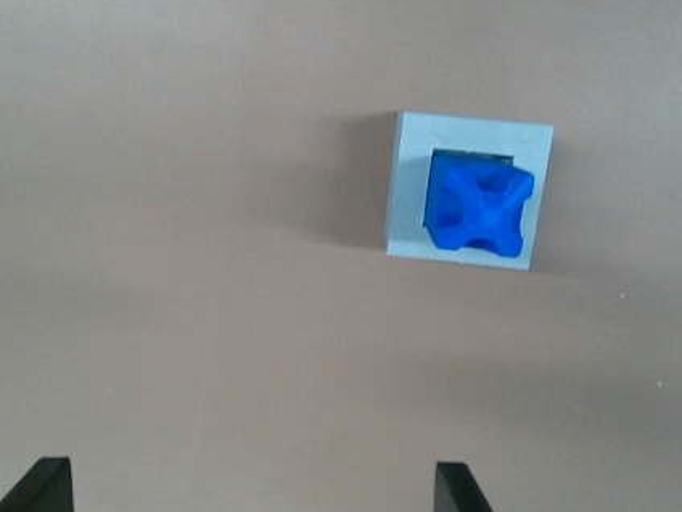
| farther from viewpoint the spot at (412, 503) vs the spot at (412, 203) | the spot at (412, 503) |
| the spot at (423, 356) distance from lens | 50.2 centimetres |
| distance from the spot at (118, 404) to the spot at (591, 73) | 45.4 centimetres |
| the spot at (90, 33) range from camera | 44.6 centimetres |
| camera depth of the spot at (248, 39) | 44.5 centimetres |
